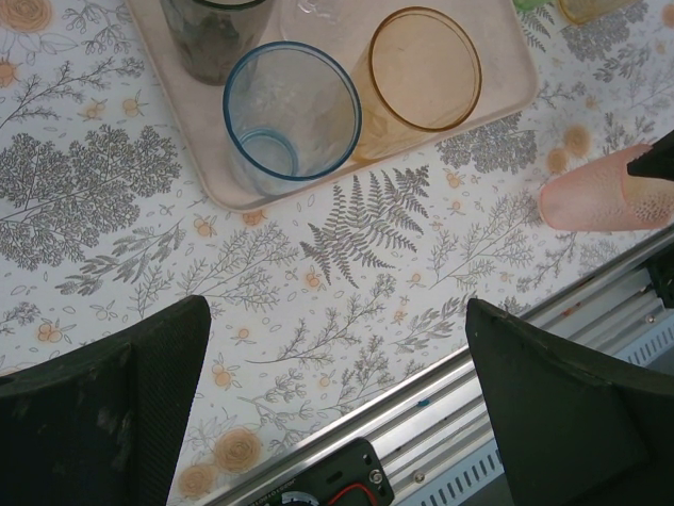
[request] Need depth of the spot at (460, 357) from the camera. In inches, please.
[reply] 17.2 in, roughly.
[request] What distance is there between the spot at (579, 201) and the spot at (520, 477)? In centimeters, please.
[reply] Close to 39.4 cm.
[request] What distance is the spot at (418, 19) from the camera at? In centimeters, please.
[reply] It's roughly 27.4 cm from the lens.
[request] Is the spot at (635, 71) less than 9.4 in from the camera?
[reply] nope
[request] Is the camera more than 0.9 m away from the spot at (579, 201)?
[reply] nope
